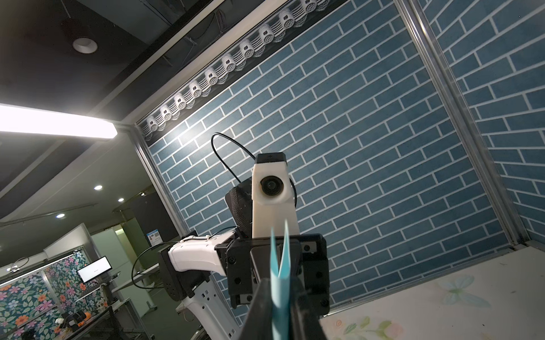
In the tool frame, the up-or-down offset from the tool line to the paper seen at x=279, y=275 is 1.6 cm up.
